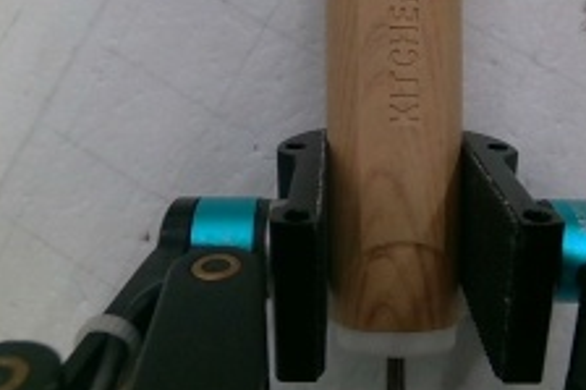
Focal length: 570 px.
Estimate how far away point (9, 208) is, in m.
0.113
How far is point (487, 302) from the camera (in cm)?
7.6
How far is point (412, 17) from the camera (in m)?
0.081
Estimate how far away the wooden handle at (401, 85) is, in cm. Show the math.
Physical size ≈ 1.9 cm
Opposite edges: (328, 85), (459, 85)
Apparent size = 459 - 328 = 131 px
Depth = focal length · physical size / apparent size = 570 · 1.9 / 131 = 8.3 cm
